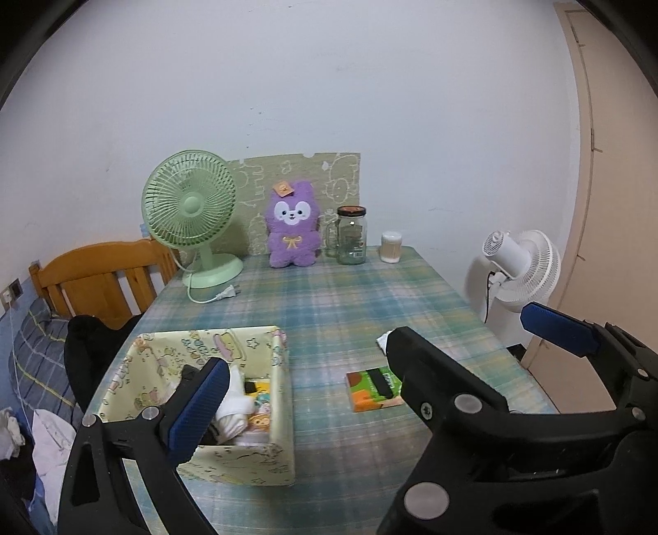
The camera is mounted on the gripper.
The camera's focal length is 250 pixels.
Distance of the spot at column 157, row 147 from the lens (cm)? 51.4 centimetres
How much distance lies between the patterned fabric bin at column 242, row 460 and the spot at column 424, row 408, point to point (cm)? 16.5 centimetres
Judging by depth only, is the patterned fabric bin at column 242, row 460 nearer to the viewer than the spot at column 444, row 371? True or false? false
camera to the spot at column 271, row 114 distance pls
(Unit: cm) 53.8 centimetres
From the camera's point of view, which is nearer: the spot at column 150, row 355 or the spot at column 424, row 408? the spot at column 424, row 408
